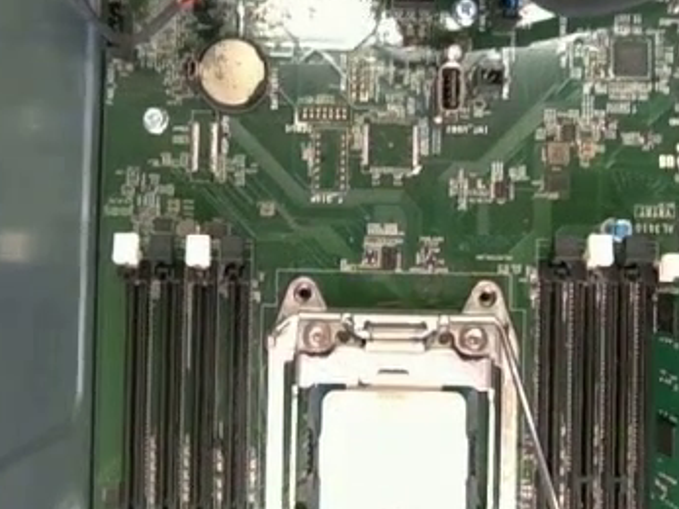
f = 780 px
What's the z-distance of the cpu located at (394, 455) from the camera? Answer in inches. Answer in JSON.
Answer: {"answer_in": 9.0}
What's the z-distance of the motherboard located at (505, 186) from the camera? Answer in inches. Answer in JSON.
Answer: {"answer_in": 9.3}
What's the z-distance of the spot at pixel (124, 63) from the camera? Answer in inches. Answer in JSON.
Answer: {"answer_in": 9.4}
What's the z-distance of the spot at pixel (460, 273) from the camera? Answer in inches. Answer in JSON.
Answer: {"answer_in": 9.3}
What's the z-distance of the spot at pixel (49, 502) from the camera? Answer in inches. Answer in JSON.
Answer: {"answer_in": 8.2}
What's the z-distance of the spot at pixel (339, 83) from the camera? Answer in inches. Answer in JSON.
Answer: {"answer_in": 9.4}
